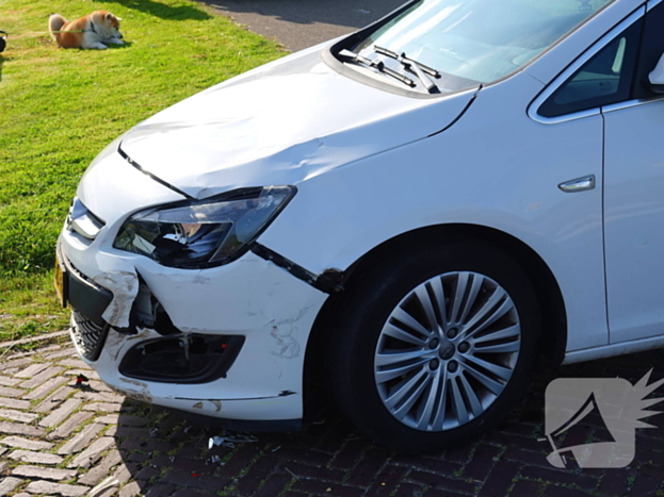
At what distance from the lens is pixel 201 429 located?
3390 millimetres

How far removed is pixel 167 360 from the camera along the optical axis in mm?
2886

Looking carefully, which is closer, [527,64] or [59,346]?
[527,64]

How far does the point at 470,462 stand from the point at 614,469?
0.54m

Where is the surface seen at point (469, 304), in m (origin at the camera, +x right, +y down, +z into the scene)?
(0.50, 0.21, 2.90)

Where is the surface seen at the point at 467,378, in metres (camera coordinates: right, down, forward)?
(0.52, 0.50, 3.05)

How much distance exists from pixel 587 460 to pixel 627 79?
4.78 ft

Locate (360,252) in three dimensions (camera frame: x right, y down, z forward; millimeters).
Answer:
(97, 14, 2677)

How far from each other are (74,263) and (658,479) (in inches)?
91.7

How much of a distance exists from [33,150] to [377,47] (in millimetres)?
4705

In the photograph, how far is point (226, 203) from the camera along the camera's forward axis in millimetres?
2744

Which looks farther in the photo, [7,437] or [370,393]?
[7,437]

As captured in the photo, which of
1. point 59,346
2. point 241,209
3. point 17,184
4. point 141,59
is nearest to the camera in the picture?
point 241,209

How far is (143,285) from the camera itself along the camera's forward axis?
2.78 metres

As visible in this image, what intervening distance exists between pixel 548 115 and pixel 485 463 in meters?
1.35

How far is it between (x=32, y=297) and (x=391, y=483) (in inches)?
108

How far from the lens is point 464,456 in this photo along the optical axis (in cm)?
313

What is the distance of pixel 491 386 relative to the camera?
308cm

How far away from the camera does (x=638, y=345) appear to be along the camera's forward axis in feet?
10.4

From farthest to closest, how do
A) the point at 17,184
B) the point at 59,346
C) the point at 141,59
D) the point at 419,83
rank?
the point at 141,59 → the point at 17,184 → the point at 59,346 → the point at 419,83

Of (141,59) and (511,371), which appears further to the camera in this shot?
(141,59)

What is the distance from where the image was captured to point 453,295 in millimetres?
2877

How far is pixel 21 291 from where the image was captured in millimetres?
4868
